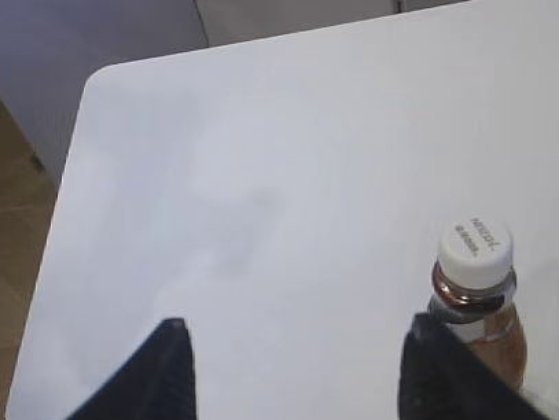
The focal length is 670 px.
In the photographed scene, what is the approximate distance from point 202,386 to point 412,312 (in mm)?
153

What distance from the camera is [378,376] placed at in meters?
0.443

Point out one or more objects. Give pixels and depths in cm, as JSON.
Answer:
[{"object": "coffee", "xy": [475, 304], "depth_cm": 30.3}]

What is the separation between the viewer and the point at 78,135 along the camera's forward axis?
695mm

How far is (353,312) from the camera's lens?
1.572 feet

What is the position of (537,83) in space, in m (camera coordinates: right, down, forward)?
(0.233, -0.115, 0.601)

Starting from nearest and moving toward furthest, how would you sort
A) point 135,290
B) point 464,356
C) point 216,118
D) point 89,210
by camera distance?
point 464,356, point 135,290, point 89,210, point 216,118

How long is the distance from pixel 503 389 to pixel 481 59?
23.51 inches

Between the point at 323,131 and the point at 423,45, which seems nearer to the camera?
the point at 323,131

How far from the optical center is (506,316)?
0.313 metres

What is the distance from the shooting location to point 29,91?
4.031 ft

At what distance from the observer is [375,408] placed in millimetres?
429

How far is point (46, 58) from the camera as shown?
1173 millimetres

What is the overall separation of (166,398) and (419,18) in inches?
26.46

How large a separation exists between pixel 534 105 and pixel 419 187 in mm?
136

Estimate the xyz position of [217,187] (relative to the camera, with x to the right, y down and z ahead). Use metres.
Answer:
(-0.055, -0.020, 0.596)

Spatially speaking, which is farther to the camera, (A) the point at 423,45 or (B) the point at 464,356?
(A) the point at 423,45

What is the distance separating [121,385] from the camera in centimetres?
9.3
